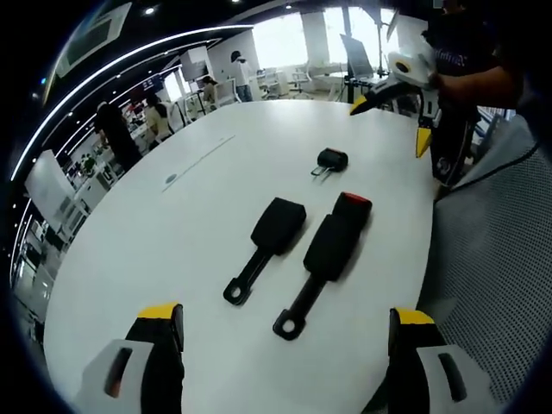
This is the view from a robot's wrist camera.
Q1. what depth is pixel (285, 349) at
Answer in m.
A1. approximately 0.158 m

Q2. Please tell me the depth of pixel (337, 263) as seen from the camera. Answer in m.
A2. approximately 0.186 m

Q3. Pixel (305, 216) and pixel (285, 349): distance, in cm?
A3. approximately 17.6 cm

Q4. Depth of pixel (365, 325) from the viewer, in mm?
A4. approximately 159 mm

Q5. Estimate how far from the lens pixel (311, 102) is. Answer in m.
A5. approximately 0.648 m

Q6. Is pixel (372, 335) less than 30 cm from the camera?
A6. yes

